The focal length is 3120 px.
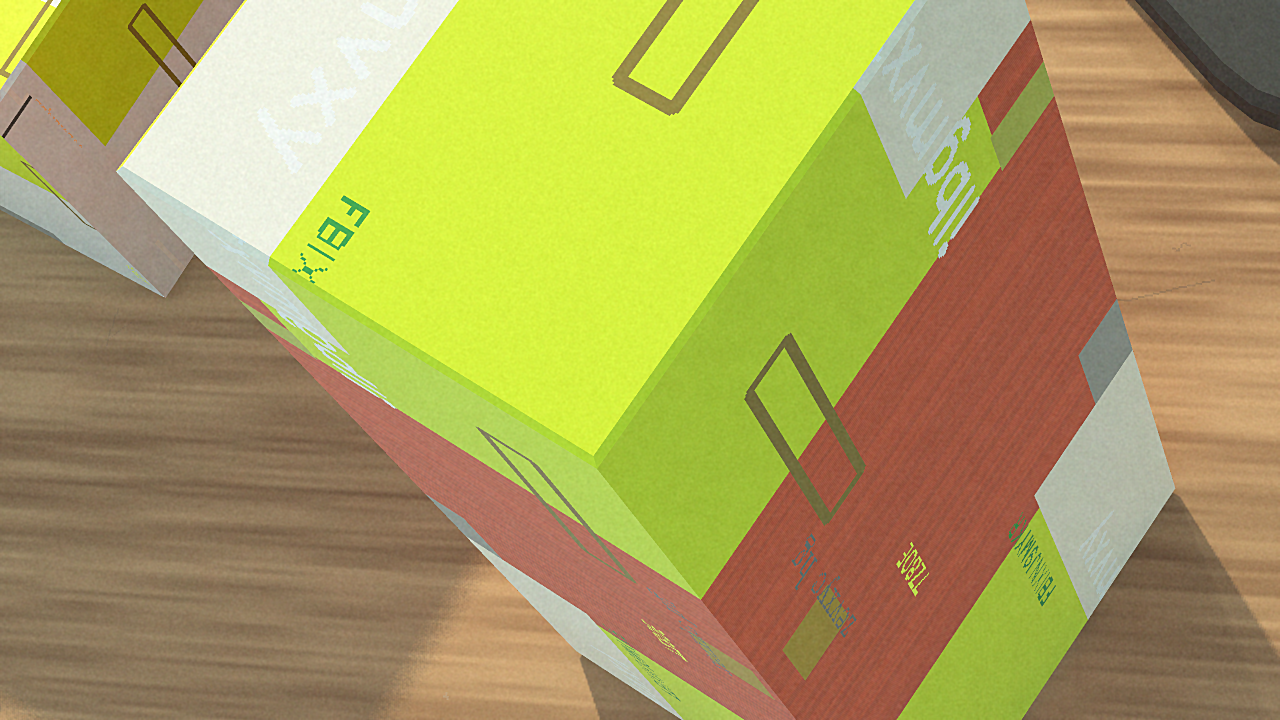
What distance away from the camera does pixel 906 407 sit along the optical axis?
37.3cm

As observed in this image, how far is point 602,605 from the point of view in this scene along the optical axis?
1.372 feet

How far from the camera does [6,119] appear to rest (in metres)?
0.487

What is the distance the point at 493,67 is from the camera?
0.330m

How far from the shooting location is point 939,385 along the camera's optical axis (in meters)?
0.379

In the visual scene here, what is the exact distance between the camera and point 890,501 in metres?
0.384

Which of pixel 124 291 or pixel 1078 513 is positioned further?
pixel 124 291

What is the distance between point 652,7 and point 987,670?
6.15 inches

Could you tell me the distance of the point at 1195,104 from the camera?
51.0 cm

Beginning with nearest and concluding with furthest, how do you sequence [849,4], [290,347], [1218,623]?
[849,4] < [290,347] < [1218,623]

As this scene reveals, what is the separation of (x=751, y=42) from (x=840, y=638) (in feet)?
0.324

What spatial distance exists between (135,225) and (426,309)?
0.218 metres

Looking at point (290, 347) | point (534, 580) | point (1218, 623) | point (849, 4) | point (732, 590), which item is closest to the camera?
point (849, 4)

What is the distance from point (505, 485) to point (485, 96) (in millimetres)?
58

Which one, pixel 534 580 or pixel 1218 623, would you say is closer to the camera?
pixel 534 580

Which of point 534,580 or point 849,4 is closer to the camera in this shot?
point 849,4

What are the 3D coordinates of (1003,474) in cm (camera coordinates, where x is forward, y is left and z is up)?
(41.5, -4.8, -1.5)

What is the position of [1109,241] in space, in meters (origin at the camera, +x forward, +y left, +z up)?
(0.505, -0.076, 0.019)

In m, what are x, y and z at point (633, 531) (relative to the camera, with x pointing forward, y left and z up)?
(0.335, 0.001, -0.018)

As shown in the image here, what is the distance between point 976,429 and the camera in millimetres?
397

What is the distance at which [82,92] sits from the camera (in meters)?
0.501

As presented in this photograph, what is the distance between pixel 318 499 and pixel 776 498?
18.5cm

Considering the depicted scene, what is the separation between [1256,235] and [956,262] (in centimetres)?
14.9
